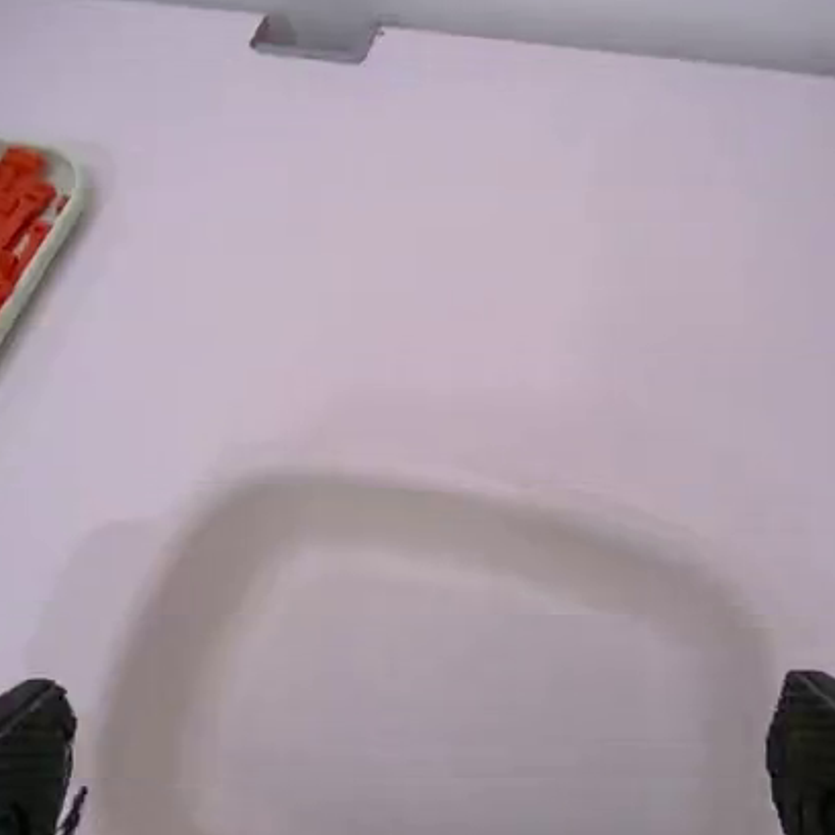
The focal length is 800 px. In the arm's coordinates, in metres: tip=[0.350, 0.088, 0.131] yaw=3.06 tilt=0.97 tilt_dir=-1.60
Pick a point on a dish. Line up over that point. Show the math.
Dish: pixel (439, 519)
Where the gripper would land: (471, 818)
Error right in the picture ≈ -0.007 m
Error up in the picture ≈ 0.088 m
Picture right, in the arm's axes = (cos(yaw), sin(yaw)) = (cos(3.06), sin(3.06)) = (-0.997, 0.082)
Picture up, in the arm's axes = (-sin(yaw), cos(yaw)) = (-0.082, -0.997)
Move = error right × picture right + error up × picture up = -0.007 × (-0.997, 0.082) + 0.088 × (-0.082, -0.997) = (0.000, -0.088) m
Target = tip + move = (0.350, 0.088) + (0.000, -0.088) = (0.350, 0.000) m
Length of the move = √(0.000² + (-0.088)²) = 0.088 m
Already lined up (within 0.02 m)? 0.088 ≥ 0.02, so no
